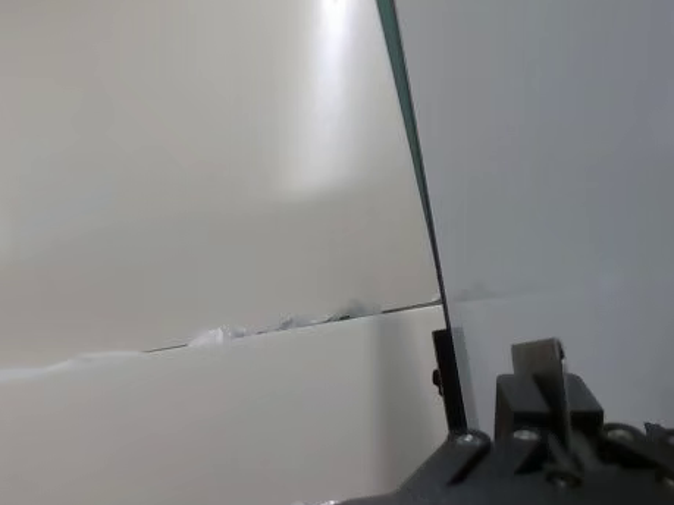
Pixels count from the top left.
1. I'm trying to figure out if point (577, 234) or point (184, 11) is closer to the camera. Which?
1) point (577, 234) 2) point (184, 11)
1
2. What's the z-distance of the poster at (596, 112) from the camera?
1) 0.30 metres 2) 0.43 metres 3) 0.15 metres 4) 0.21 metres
2
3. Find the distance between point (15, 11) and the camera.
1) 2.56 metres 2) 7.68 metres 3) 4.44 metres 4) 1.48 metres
4
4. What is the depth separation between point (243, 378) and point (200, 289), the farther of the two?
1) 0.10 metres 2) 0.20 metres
2
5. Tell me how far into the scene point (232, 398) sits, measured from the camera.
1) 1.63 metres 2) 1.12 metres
2
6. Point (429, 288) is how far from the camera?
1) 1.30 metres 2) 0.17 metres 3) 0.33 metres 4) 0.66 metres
1
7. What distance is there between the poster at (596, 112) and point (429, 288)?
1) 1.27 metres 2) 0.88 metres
2
